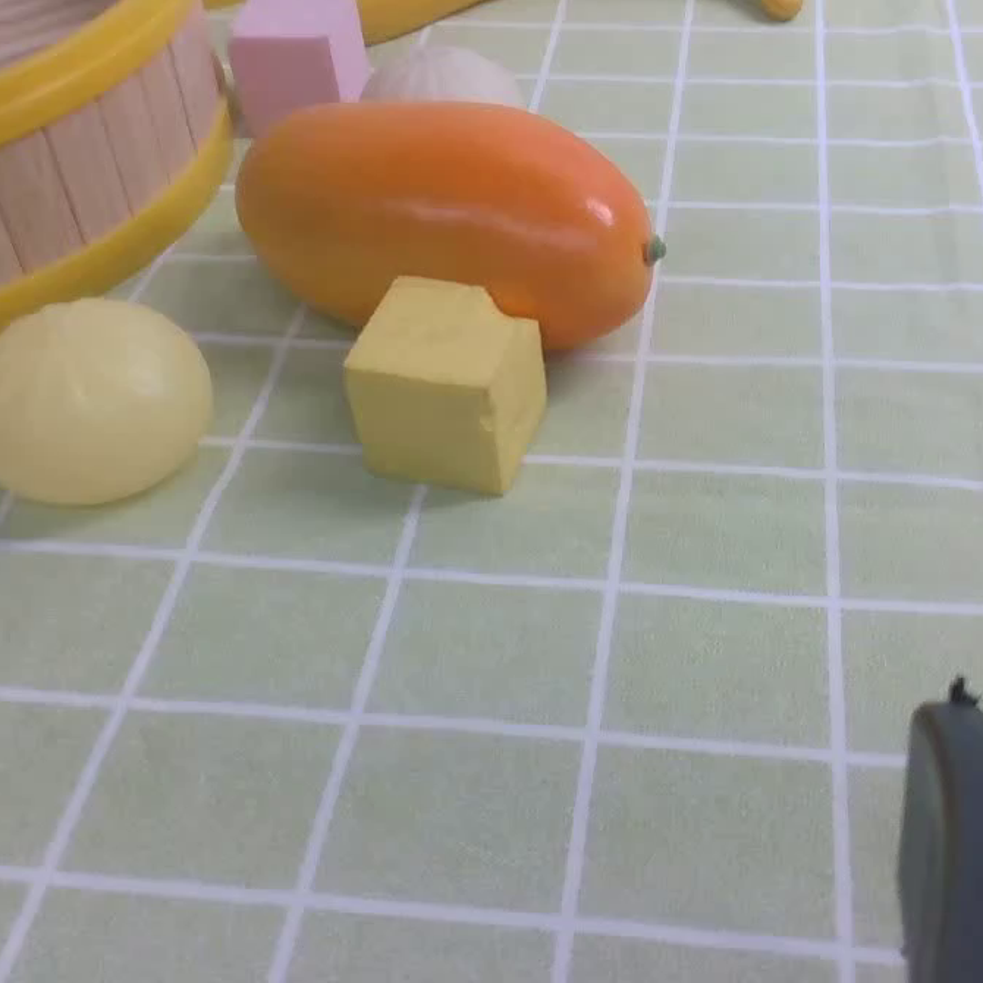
For my depth test, please say which of the yellow cube at (443,383) and the off-white bun is the farther object.
The off-white bun.
Could a parallel gripper set to 0.07 metres close around the yellow cube at (443,383)? Return a boolean.
True
Given the pink cube at (298,53) and the orange mango, return the one closer to the camera.
The closer one is the orange mango.
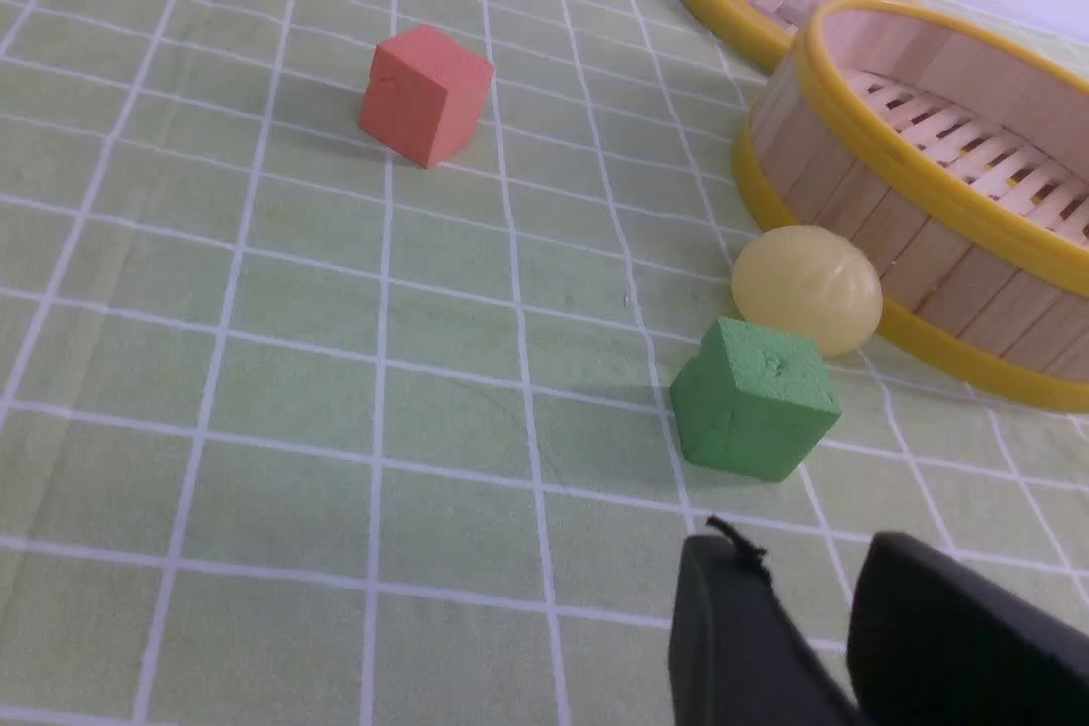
For my depth test, please say which of the green cube at (751,409) and the steamer basket is the farther object.
The steamer basket.
Could a parallel gripper set to 0.02 metres close around the red cube at (426,94)? Return a boolean.
False
